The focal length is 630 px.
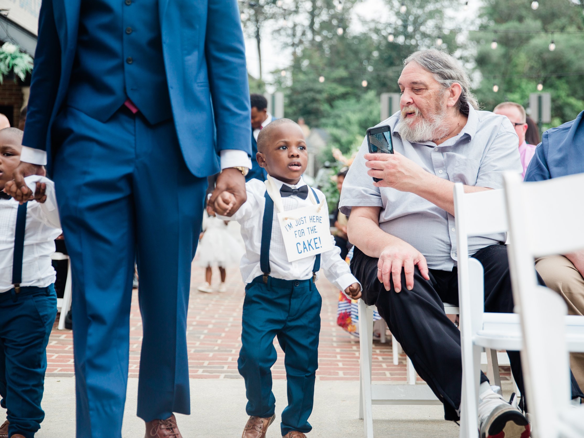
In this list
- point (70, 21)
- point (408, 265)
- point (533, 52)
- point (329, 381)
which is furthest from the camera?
point (533, 52)

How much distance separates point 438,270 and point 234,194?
3.99ft

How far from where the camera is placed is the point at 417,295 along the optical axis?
8.39 feet

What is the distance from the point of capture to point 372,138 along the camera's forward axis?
2.98 metres

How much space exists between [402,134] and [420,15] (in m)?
41.2

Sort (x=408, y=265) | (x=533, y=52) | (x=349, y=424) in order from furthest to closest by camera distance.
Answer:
(x=533, y=52) > (x=349, y=424) > (x=408, y=265)

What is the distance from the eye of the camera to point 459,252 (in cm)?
210

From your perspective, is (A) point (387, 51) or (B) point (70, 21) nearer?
(B) point (70, 21)

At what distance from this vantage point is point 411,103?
3168 mm

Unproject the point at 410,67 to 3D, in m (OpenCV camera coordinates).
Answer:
(0.61, -0.77, 3.20)

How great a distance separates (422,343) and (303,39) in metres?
41.3

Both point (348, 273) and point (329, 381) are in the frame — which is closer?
point (348, 273)

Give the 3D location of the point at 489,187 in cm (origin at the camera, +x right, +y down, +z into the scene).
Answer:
(96, -15, 303)

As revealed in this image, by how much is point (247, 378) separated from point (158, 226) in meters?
0.93

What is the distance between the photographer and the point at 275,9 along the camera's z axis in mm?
36168

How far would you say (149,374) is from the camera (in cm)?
228

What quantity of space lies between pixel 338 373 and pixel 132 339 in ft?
6.14

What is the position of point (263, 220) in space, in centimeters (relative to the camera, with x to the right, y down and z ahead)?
(-13, 1, 288)

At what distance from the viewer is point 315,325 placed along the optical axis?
2896 millimetres

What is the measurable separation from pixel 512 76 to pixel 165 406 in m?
38.0

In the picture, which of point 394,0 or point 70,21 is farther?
point 394,0

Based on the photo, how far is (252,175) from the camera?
19.0ft

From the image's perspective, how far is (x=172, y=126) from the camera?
217 cm
